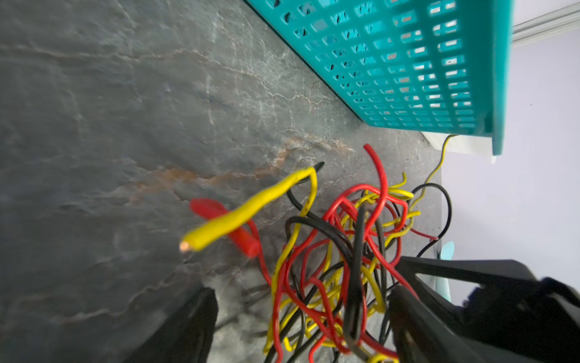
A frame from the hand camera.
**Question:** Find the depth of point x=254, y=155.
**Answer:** Roughly 12.2 cm from the viewpoint.

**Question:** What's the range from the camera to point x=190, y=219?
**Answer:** Close to 9.6 cm.

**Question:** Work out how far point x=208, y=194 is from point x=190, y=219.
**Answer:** That's roughly 1.3 cm.

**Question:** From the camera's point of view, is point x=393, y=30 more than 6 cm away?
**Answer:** Yes.

